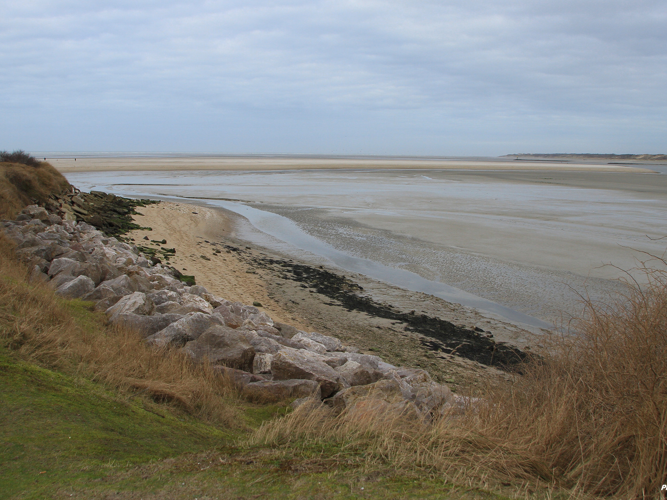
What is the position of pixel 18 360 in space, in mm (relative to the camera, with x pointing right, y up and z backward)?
(-2941, -1032, -4575)

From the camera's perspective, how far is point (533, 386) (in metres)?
4.82

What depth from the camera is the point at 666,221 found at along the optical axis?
24.5m

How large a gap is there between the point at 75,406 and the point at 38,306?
2449 millimetres

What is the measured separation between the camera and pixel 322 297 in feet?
42.4

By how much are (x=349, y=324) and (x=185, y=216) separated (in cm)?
1606

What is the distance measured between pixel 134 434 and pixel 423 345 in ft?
22.9

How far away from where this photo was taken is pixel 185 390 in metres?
5.03

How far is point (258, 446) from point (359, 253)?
14283 millimetres

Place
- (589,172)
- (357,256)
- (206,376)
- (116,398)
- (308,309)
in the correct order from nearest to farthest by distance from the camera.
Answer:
(116,398) → (206,376) → (308,309) → (357,256) → (589,172)

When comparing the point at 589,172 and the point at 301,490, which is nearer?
the point at 301,490

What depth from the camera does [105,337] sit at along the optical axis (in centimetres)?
607

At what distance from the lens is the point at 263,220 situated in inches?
1010

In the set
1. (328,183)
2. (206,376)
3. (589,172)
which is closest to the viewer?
(206,376)

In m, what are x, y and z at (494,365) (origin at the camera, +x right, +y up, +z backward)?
(3.00, -2.16, -9.33)

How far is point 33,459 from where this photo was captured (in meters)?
3.22

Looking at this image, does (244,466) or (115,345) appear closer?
(244,466)

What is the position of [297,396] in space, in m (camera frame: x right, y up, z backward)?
(-0.41, -1.67, -5.64)

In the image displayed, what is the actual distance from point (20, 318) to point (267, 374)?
2.87 m

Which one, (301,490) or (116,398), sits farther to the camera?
(116,398)

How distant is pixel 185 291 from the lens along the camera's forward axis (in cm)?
1011

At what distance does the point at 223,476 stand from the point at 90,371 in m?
2.35

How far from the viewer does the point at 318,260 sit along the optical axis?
17055 mm
